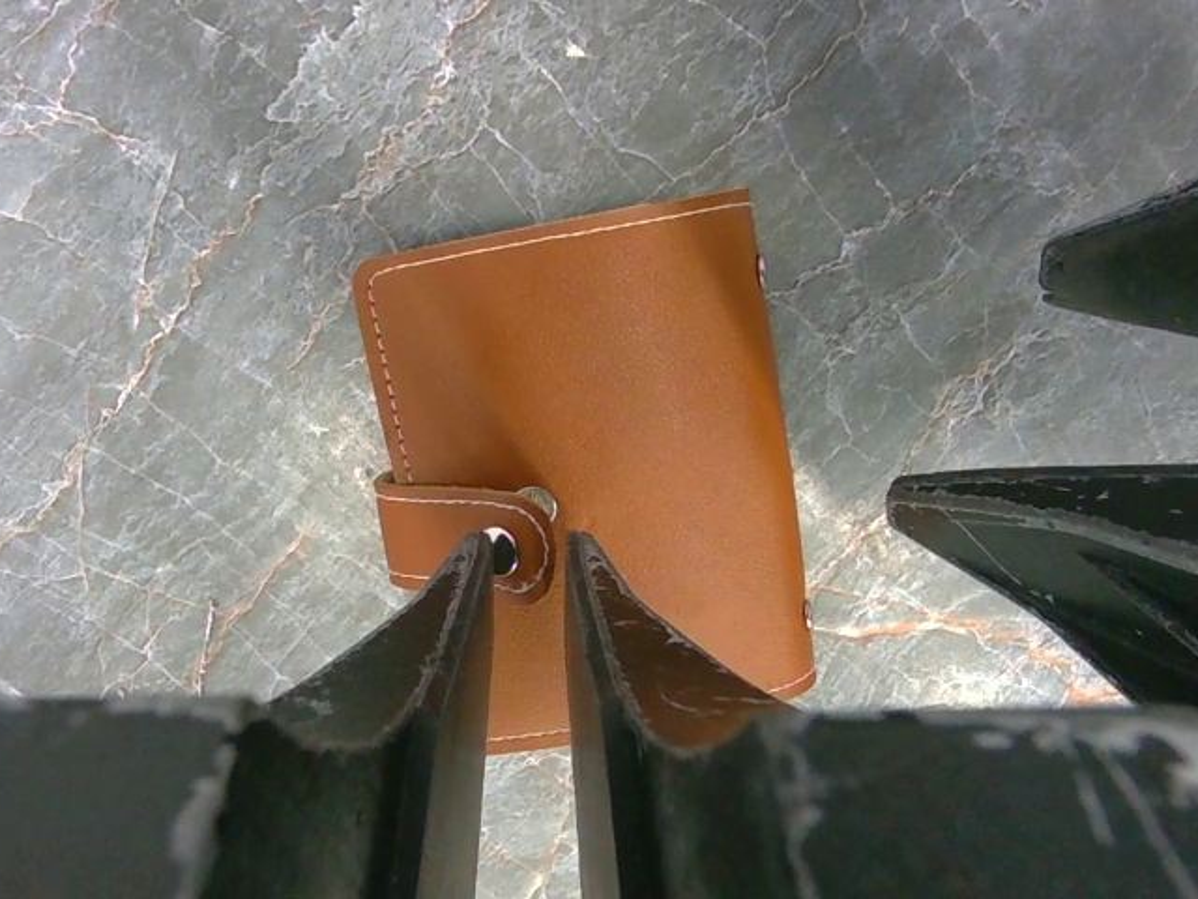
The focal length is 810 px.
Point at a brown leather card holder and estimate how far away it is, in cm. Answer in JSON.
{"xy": [611, 375], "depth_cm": 15.3}
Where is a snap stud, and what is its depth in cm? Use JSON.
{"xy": [538, 497], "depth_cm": 15.6}
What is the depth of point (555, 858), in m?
0.20
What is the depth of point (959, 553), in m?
0.13
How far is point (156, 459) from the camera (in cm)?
17.4
